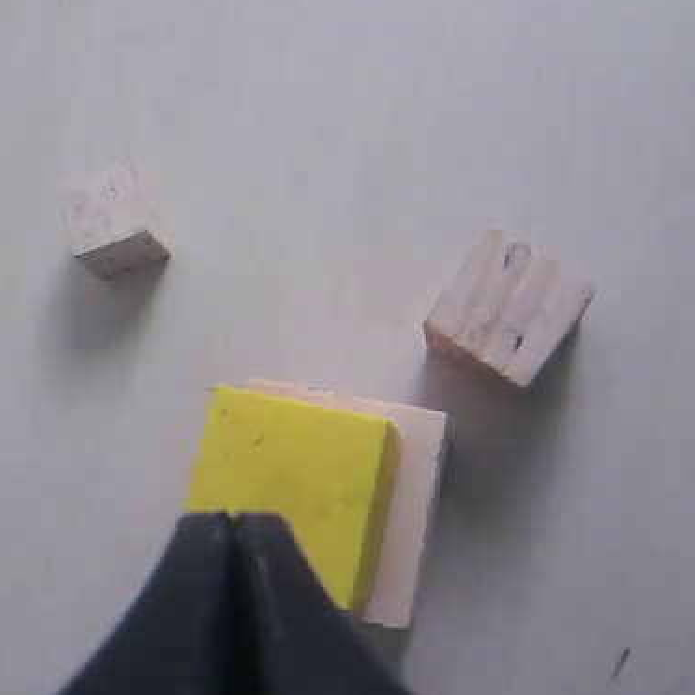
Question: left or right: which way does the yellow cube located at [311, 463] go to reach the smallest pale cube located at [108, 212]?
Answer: left

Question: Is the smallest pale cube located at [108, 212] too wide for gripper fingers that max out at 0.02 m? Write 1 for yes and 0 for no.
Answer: 1

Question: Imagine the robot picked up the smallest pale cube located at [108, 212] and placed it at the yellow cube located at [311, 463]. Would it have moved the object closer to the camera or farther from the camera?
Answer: closer

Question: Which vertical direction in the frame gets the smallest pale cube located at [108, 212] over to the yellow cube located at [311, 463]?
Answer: down

